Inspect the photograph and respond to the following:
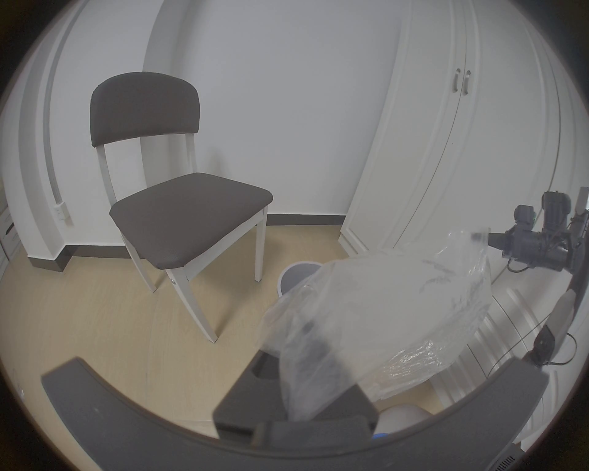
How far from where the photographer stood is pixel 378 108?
781mm

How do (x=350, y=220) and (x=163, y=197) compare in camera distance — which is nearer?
(x=163, y=197)

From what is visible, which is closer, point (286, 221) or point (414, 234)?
point (414, 234)

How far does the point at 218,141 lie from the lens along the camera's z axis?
703 mm

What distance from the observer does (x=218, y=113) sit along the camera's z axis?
24.32 inches

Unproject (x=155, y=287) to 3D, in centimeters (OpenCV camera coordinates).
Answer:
(-62.3, 23.5, 55.5)

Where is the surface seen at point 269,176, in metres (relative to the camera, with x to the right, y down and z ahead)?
(-0.146, -0.356, 0.911)

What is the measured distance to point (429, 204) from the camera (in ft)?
1.61

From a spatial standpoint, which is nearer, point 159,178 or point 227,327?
point 227,327

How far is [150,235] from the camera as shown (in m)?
0.23

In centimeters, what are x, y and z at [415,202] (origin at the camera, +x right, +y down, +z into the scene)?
(50.5, -13.9, 55.0)

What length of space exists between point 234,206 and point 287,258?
565 millimetres

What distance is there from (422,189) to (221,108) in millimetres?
980

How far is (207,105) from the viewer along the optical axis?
57.4 centimetres

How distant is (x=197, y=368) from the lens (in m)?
0.38

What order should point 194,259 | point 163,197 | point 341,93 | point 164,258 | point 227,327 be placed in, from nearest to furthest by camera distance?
point 164,258 < point 194,259 < point 163,197 < point 227,327 < point 341,93

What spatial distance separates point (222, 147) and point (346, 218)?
846 mm

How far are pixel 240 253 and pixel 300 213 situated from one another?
0.52 metres

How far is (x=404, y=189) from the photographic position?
597 mm

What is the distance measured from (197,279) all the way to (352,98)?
4.248ft

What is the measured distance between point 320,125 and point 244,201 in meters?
0.72

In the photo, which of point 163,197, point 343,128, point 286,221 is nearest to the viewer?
point 163,197

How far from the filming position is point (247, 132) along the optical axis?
721mm
